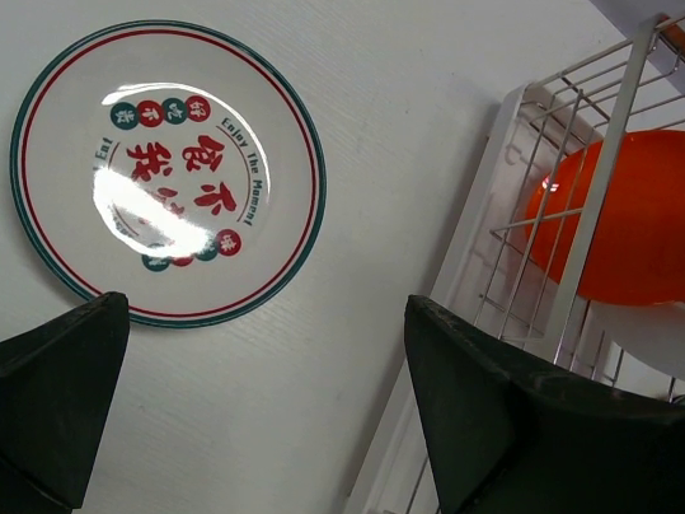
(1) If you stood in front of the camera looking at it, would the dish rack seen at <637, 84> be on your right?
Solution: No
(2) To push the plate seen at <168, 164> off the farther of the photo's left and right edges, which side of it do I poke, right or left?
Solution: Left
